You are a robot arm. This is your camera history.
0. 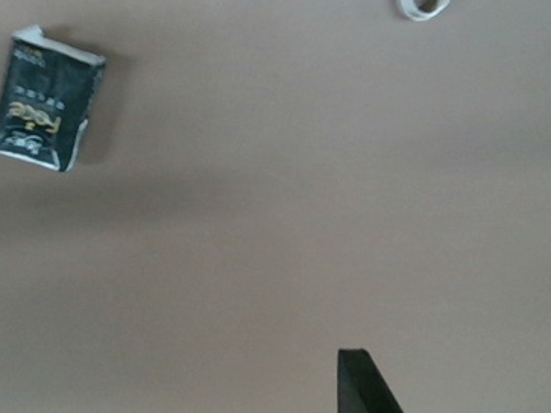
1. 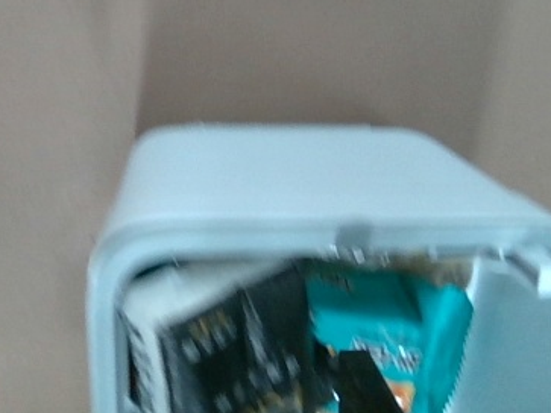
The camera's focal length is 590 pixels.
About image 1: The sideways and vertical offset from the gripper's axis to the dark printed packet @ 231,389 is nineteen millimetres to the right and nine millimetres down.
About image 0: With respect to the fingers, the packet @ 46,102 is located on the left.
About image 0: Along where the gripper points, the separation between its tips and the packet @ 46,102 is one hundred ninety-nine millimetres.
